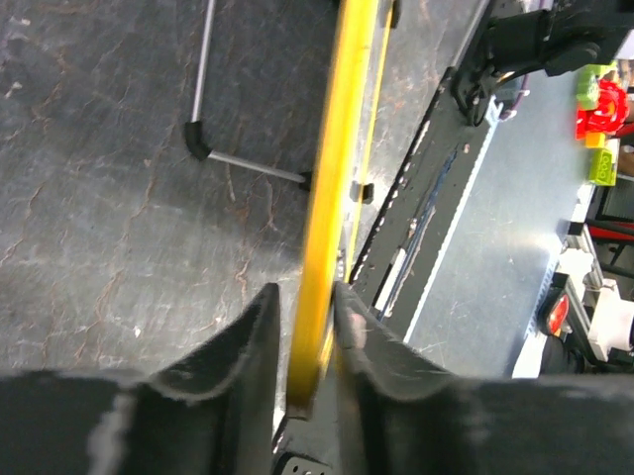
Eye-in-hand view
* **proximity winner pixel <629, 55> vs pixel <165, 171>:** Pixel <165, 171>.
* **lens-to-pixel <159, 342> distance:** 0.279 m.
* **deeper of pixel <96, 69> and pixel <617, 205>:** Pixel <617, 205>.
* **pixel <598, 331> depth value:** 0.971 m.
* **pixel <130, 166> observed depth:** 0.252 m.
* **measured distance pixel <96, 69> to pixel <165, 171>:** 0.067 m.
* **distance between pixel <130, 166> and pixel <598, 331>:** 1.069 m.
